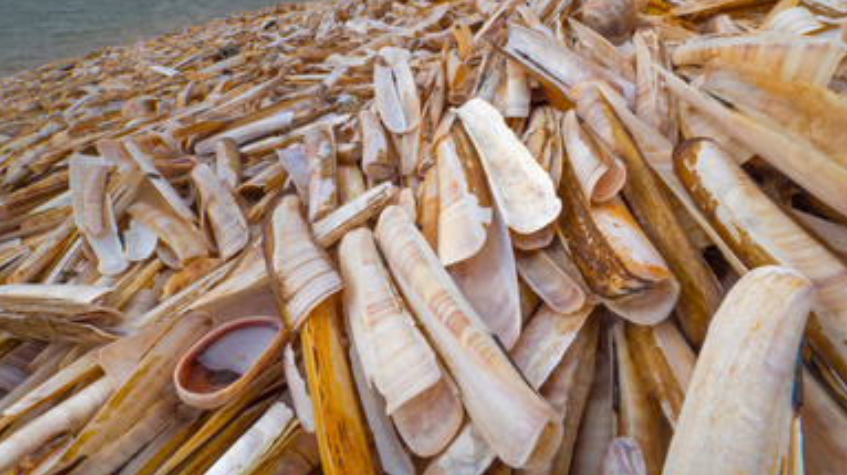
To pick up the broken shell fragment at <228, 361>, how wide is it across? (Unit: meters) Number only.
0.024
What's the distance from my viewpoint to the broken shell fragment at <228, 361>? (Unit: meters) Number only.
0.211
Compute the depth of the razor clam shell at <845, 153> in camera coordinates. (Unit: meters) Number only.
0.184
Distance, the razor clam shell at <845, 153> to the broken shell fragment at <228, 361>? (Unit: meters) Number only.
0.227
